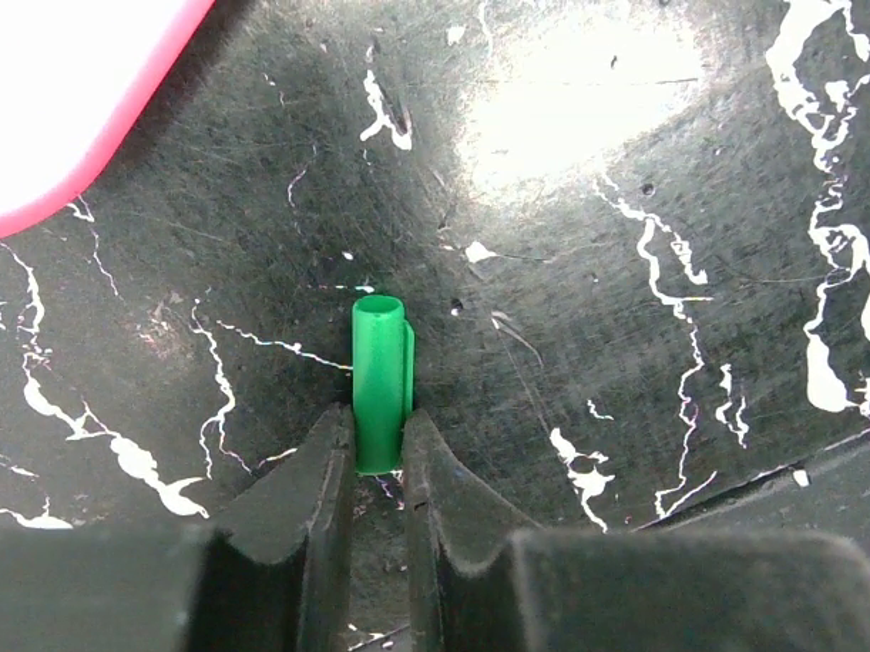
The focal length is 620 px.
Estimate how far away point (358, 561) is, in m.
0.17
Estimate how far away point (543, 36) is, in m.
0.12
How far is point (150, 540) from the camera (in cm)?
3.3
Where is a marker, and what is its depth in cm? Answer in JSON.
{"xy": [383, 335], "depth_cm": 13.0}
